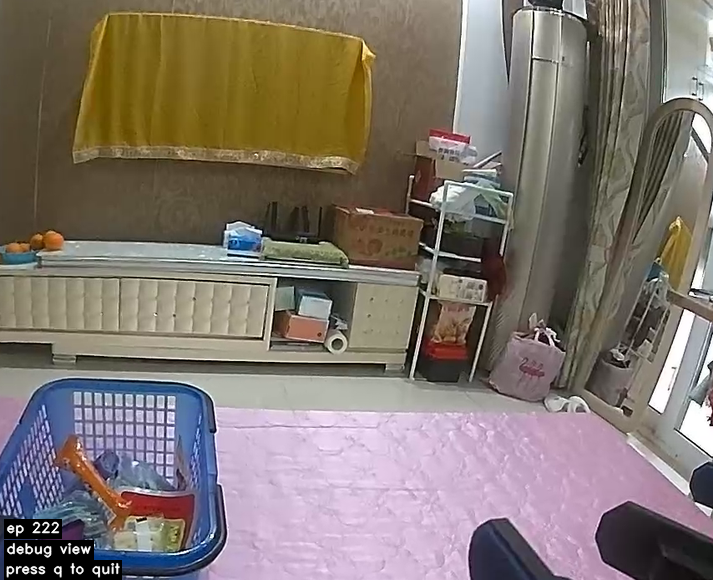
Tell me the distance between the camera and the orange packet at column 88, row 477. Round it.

38 cm

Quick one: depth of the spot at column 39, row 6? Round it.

146 cm

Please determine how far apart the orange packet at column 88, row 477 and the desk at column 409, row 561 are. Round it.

31 cm

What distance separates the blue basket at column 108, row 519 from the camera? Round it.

35 cm

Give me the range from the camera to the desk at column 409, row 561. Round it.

45 cm

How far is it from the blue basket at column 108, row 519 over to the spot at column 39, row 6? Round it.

193 cm

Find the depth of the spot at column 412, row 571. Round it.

43 cm

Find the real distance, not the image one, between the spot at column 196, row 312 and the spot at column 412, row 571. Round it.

139 cm

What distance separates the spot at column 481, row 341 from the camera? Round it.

198 cm

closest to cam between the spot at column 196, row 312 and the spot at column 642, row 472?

the spot at column 642, row 472

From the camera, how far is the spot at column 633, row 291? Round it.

212 cm

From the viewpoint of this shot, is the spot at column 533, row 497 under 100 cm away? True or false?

true

